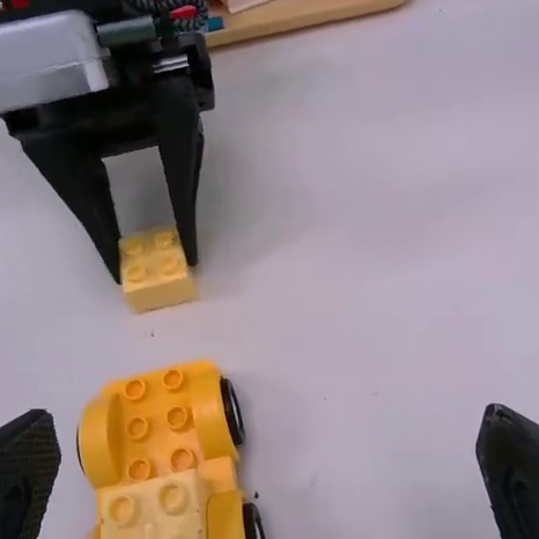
Do you know how far the fingertips are from the pale yellow block located at (152, 511)? Give it in m. Tell me briefly.
=> 0.073 m away.
